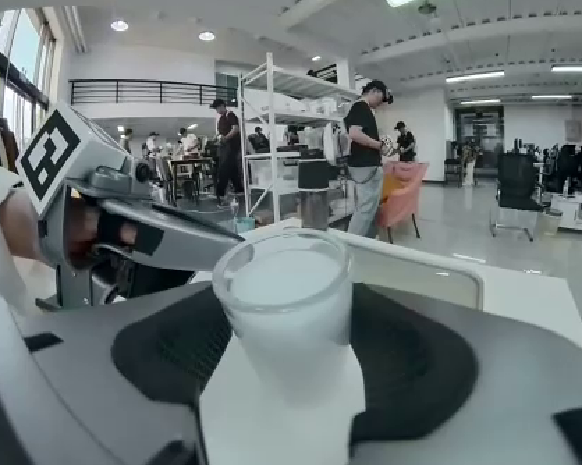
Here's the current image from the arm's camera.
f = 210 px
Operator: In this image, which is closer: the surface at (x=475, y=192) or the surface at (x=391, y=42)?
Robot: surface at (x=391, y=42)
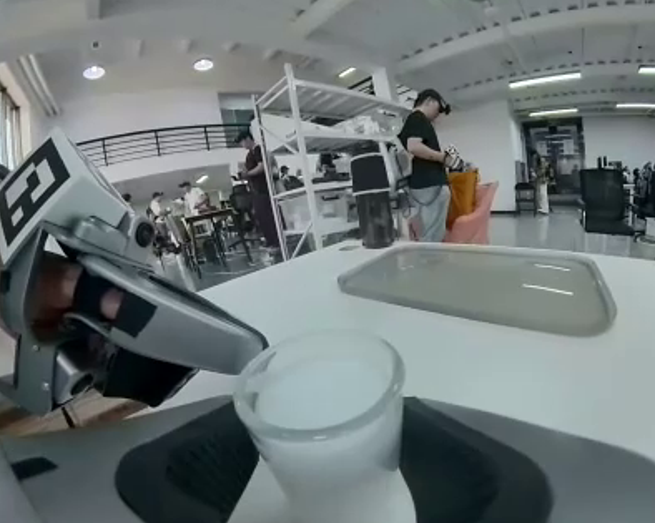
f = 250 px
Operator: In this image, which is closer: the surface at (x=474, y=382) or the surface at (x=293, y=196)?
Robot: surface at (x=474, y=382)
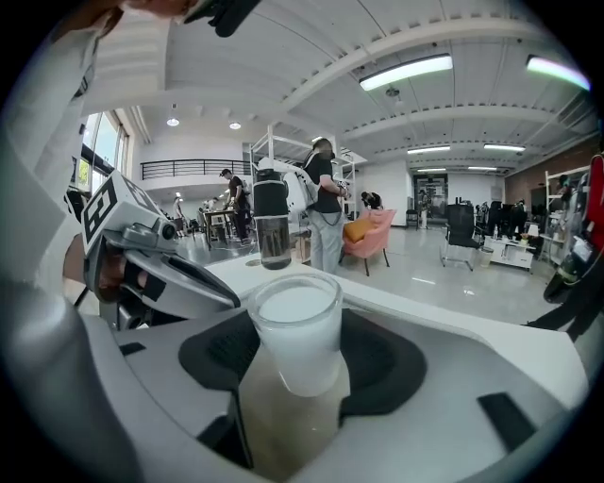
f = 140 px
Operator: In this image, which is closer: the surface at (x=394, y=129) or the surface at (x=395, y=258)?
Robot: surface at (x=395, y=258)
